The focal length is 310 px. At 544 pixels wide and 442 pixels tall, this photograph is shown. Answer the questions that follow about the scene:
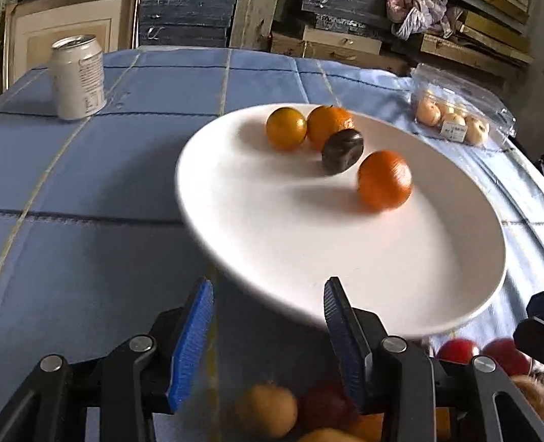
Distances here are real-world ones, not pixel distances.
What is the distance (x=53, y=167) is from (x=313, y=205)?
23.4cm

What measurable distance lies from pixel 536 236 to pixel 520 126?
148.6 centimetres

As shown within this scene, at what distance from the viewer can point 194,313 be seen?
9.7 centimetres

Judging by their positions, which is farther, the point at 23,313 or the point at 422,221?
the point at 422,221

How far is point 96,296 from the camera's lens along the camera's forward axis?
16.4 centimetres

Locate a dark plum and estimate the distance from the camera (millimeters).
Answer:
(343, 151), 250 millimeters

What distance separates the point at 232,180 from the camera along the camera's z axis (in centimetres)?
24.3

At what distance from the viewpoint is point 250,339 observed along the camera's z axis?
166 mm

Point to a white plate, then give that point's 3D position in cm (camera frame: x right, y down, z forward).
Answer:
(293, 226), at (1.5, 0.4, 22.2)

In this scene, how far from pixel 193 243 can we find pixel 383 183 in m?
0.142

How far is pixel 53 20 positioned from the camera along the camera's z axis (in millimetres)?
804

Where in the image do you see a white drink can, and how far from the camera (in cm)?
(77,79), 25.5 cm

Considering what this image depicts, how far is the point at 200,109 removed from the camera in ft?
1.105

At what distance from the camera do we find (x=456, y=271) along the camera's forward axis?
0.198m

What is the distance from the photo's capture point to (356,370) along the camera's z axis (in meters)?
0.075

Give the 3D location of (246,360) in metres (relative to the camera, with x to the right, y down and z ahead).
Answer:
(-0.013, 0.075, 0.157)

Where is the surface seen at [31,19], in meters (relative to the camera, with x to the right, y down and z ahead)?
(-0.970, -0.796, 0.770)

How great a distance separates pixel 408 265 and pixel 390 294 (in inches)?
1.34

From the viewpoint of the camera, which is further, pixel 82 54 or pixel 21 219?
pixel 82 54

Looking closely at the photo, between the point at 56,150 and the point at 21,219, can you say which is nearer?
the point at 21,219
